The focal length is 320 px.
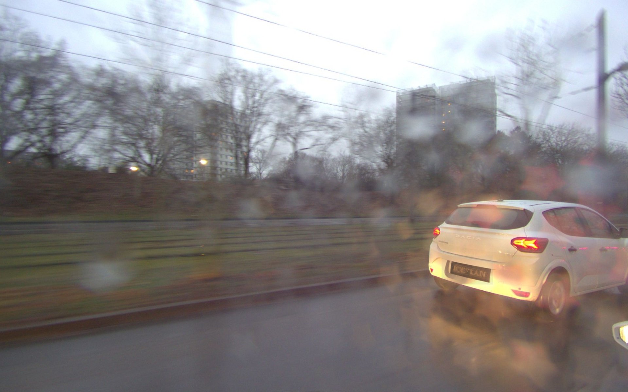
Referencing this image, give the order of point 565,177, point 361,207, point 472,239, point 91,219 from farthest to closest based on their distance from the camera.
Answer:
point 565,177
point 361,207
point 91,219
point 472,239

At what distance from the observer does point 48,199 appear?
66.5 feet

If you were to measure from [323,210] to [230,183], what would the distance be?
340 inches

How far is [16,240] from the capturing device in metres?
9.39

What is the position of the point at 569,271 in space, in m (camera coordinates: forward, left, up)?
(4.27, -3.36, -0.94)

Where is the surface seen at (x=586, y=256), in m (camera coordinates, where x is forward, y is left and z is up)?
(4.56, -3.83, -0.79)

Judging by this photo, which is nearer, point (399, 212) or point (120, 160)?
point (120, 160)

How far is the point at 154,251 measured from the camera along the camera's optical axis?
24.8 ft

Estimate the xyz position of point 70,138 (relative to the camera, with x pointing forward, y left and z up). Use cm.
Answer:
(2296, 1752, 414)

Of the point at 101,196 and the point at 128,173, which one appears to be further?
the point at 128,173

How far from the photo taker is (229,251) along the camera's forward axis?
7851 mm

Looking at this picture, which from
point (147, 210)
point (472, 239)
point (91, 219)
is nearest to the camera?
point (472, 239)

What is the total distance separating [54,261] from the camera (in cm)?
646

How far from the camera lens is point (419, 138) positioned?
32.2m

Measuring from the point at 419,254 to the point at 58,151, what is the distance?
31.6m

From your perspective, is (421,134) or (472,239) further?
(421,134)

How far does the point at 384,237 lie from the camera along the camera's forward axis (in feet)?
35.4

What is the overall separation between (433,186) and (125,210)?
37.9 m

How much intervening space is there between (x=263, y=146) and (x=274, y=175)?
4.80m

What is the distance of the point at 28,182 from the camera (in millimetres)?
20714

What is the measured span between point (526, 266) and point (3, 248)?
10.8 m

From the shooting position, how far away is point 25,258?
6.63 m

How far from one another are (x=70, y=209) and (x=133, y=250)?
1623cm
